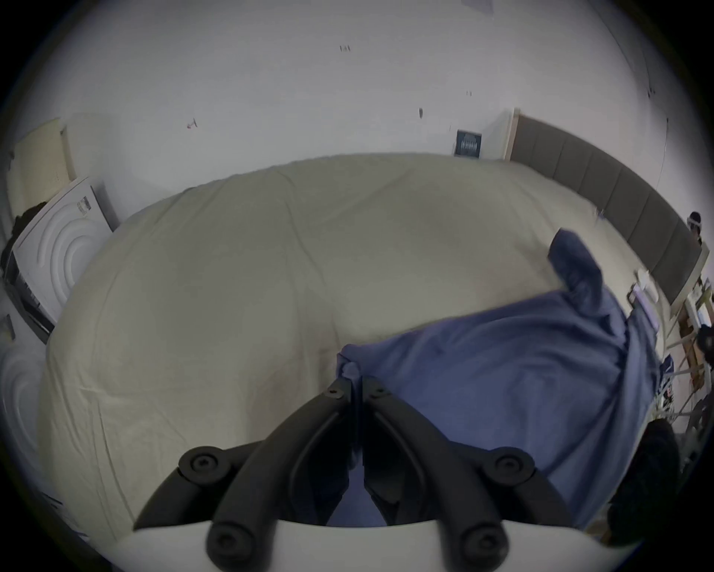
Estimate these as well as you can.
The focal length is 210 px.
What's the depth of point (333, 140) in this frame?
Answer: 29.6 in
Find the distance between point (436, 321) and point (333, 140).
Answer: 33.9 in
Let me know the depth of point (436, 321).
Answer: 8.8 in
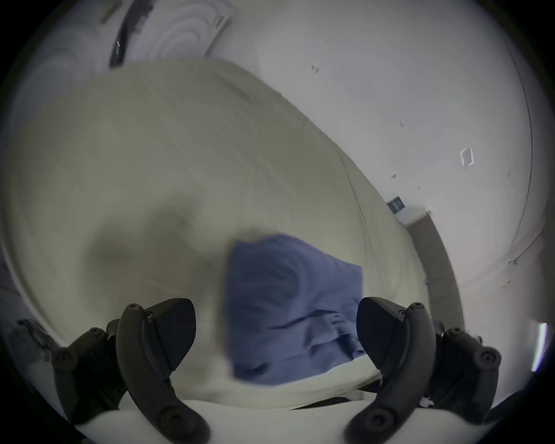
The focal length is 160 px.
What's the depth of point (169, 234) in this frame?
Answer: 6.3 in
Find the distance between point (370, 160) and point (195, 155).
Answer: 47.8 in
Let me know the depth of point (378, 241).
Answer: 21.8 in
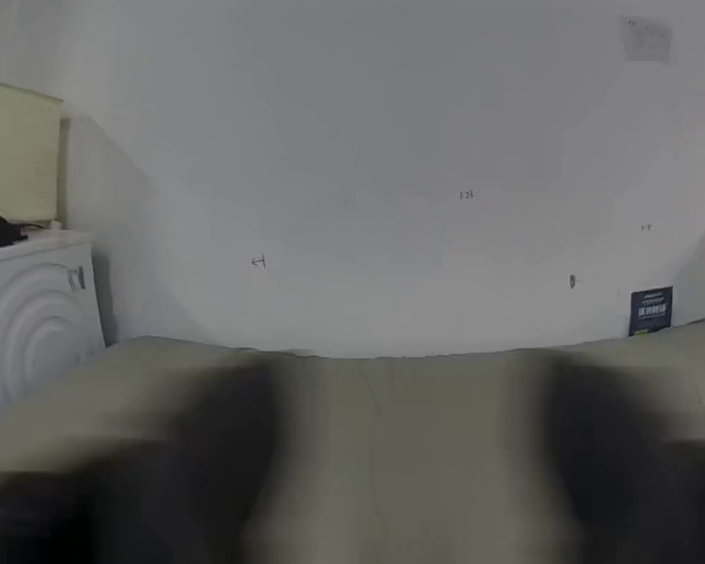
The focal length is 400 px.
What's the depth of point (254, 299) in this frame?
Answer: 52.0 in
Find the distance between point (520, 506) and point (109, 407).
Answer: 34.0 in
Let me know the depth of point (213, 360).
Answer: 45.4 in
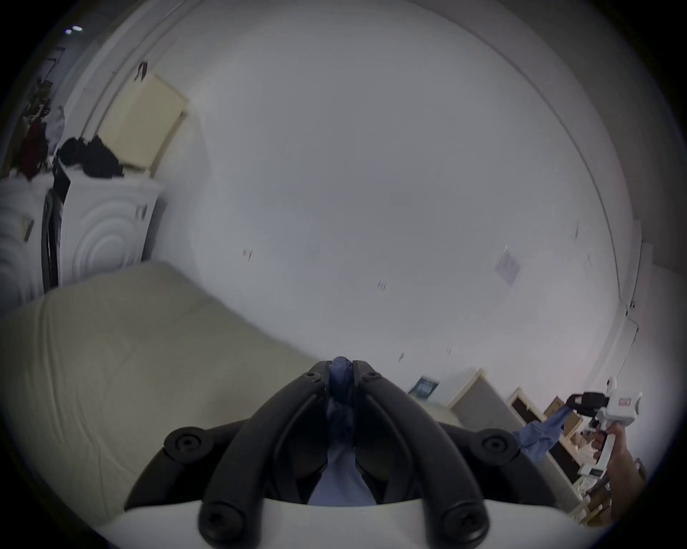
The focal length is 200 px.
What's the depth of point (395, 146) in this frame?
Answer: 34.4 in
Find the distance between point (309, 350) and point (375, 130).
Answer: 46.9 in
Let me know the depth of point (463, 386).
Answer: 43.9 in
